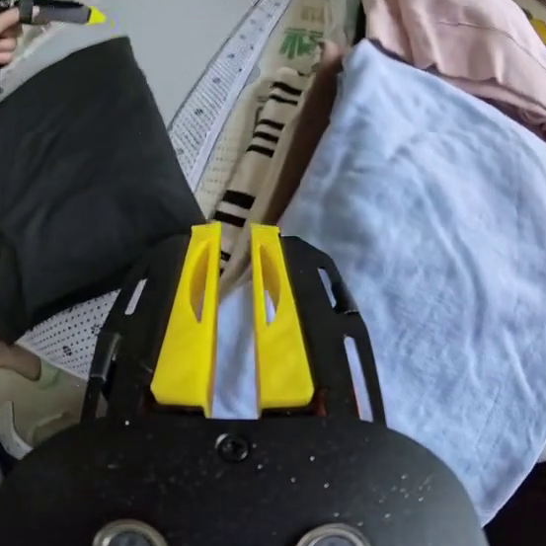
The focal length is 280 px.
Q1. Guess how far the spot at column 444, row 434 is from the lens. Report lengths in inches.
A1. About 6.5 inches.

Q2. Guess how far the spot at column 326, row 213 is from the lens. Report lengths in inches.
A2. About 7.4 inches.

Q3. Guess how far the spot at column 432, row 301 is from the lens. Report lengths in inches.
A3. About 6.5 inches.

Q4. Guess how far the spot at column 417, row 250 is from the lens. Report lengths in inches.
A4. About 6.6 inches.

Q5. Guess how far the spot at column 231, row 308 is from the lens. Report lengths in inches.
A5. About 7.4 inches.

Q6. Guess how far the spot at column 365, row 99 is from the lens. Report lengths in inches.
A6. About 7.4 inches.

